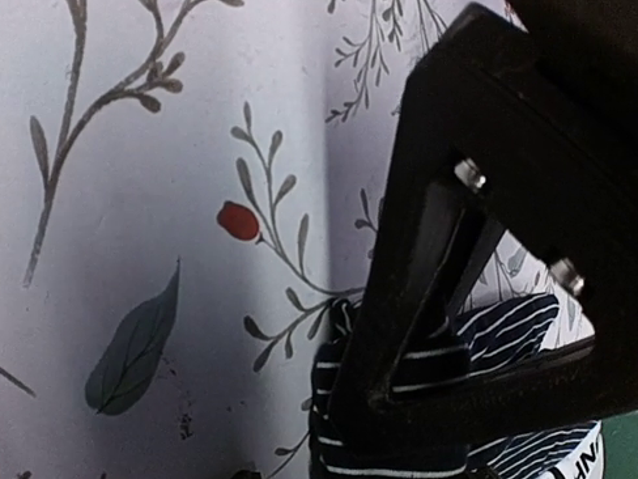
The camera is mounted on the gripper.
- Along the viewing direction, how far away is the spot at pixel (336, 206) (mm)?
- 111mm
- Which is further off, the spot at pixel (237, 127) or the spot at pixel (88, 240)?
- The spot at pixel (237, 127)
- Determine the distance from the spot at pixel (88, 240) to the spot at pixel (336, 206). Measure in mm.
- 61mm
